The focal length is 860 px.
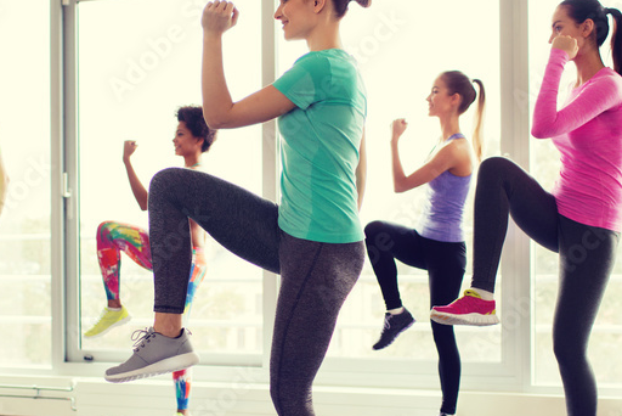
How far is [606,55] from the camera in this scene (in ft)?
14.8

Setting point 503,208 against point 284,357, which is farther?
point 503,208

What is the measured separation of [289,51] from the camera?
4.60m

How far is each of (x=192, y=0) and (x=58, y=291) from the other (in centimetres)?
179

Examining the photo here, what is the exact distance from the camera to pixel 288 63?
4607 millimetres

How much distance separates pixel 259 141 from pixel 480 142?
4.87 feet

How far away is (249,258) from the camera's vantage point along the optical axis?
1909 mm

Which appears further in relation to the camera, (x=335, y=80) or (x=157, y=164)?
(x=157, y=164)

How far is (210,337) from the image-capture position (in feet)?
15.6

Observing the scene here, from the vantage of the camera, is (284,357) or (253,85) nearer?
(284,357)

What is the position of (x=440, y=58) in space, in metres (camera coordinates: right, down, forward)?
(0.64, -0.74, 4.43)

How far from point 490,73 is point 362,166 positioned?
225cm

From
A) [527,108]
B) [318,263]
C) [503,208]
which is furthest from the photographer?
[527,108]

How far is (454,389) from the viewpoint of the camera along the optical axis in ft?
11.2

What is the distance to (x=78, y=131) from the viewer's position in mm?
4880

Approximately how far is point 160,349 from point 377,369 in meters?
2.58

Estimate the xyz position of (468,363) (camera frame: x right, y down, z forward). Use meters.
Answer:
(0.77, 0.76, 4.23)

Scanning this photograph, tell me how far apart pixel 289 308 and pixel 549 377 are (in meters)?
2.76

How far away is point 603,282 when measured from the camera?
247cm

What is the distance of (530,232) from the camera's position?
101 inches

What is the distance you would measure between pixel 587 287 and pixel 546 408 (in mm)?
1669

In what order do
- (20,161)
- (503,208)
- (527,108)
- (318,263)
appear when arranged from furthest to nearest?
1. (20,161)
2. (527,108)
3. (503,208)
4. (318,263)

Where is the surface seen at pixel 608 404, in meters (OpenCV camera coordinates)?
(1.31, 0.87, 3.85)
